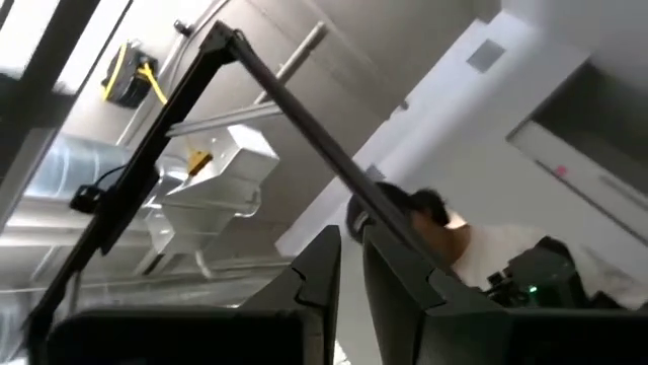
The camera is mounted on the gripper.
Operator: In this picture, how far from the camera is the spot at pixel column 318, row 67? Answer in a sentence.
Robot: The camera is separated from the spot at pixel column 318, row 67 by 2.93 m.
Operator: At what distance from the camera does the spot at pixel column 565, row 183 appear? Answer in a sentence.
Robot: The depth of the spot at pixel column 565, row 183 is 2.93 m.
Operator: Please tell me the depth of the spot at pixel column 77, row 90 as seen from the camera. Answer in a sentence.
Robot: From the lens, the spot at pixel column 77, row 90 is about 1.00 m away.
Operator: How far does the camera sit from the spot at pixel column 443, row 100? Answer in a sentence.
Robot: From the viewpoint of this photo, the spot at pixel column 443, row 100 is 3.53 m away.
Operator: how far the spot at pixel column 77, row 90 from the spot at pixel column 565, row 183
Answer in a sentence.
Robot: The actual distance between the spot at pixel column 77, row 90 and the spot at pixel column 565, row 183 is close to 3.51 m.
Operator: Checking: how far is the spot at pixel column 275, row 230 from my camera right now? Answer in a sentence.
Robot: Relative to the camera, the spot at pixel column 275, row 230 sits at a depth of 3.98 m.
